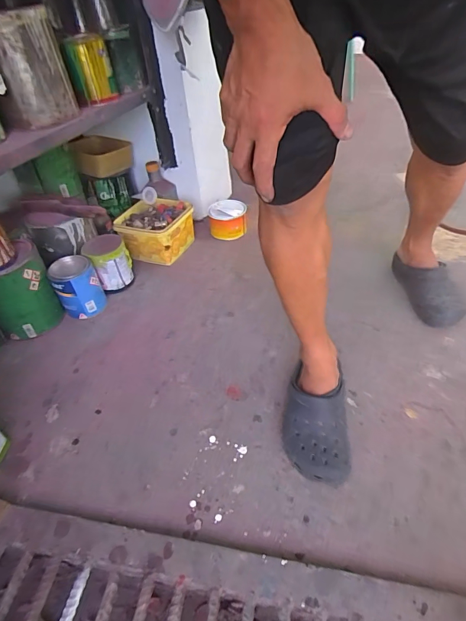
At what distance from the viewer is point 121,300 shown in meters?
1.043

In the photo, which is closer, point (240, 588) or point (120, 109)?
point (240, 588)

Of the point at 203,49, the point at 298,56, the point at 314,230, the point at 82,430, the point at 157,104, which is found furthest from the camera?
the point at 157,104

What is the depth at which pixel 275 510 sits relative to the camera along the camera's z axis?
615 millimetres

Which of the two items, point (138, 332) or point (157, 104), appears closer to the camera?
point (138, 332)

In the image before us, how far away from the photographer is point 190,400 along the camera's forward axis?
2.573ft

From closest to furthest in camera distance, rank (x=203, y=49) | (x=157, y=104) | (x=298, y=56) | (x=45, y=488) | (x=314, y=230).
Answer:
(x=298, y=56)
(x=314, y=230)
(x=45, y=488)
(x=203, y=49)
(x=157, y=104)

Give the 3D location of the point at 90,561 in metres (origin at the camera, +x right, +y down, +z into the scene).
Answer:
(-0.220, 0.387, 0.583)

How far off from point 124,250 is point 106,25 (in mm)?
577

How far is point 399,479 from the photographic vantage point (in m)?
0.626

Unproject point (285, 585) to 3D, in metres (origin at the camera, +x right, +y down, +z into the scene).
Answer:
(0.074, 0.384, 0.527)

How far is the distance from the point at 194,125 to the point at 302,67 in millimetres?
848

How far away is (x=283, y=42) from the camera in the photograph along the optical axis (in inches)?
13.75

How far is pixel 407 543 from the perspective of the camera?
56.6cm

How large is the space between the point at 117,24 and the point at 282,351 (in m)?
0.961

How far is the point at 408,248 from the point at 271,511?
0.679m

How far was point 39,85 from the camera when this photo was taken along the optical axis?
2.663ft

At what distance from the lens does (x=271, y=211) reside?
485mm

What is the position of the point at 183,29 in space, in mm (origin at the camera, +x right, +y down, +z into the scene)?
(-116, -652, 876)

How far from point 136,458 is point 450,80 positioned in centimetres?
75.7

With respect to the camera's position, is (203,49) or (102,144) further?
(102,144)

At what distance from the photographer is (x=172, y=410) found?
2.532ft

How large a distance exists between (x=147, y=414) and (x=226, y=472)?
0.201 metres
